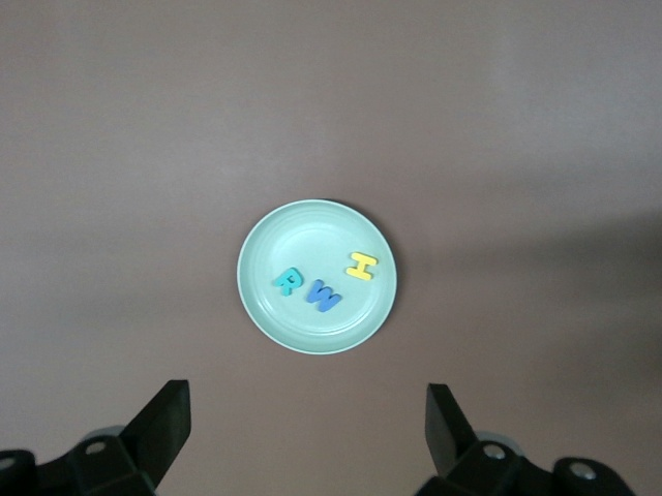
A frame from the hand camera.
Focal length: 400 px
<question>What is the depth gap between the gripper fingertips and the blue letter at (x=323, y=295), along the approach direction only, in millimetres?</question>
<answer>354</answer>
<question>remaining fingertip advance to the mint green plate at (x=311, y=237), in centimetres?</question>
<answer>35</answer>
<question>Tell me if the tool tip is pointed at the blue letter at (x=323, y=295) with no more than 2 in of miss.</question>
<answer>yes</answer>
